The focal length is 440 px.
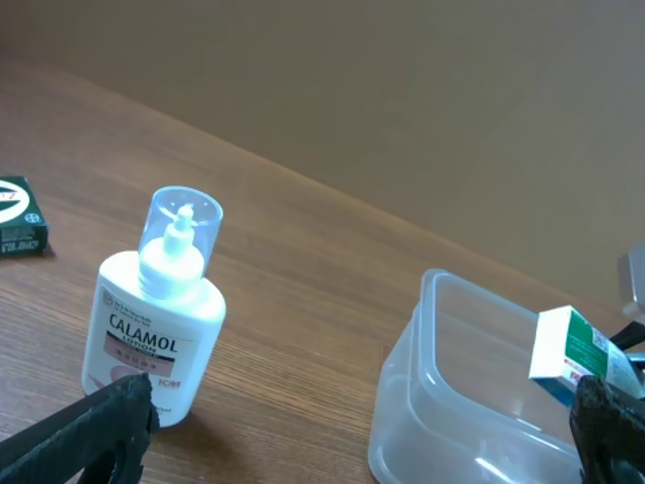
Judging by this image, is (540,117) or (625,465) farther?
(540,117)

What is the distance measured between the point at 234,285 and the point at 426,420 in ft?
0.670

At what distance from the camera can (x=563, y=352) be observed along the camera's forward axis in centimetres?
24.4

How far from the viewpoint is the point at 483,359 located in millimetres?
350

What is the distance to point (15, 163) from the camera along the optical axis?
15.73 inches

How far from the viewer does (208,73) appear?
0.564 m

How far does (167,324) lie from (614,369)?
0.861 feet

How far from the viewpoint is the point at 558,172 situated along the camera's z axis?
1.858 feet

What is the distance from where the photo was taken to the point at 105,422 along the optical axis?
8.3cm

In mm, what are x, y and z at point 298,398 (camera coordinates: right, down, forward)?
(-16, 108, 305)

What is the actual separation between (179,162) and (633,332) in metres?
0.465

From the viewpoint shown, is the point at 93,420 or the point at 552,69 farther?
the point at 552,69

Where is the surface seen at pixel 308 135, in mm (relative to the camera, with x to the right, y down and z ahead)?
(-17, -142, 587)

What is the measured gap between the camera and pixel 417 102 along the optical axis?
1.796 ft

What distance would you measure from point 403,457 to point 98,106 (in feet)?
1.694

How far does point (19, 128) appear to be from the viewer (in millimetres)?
445

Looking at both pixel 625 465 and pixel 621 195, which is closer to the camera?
pixel 625 465

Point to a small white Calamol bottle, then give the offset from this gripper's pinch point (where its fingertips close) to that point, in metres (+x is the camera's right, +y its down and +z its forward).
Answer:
(155, 330), offset (-0.085, 0.007, 0.113)
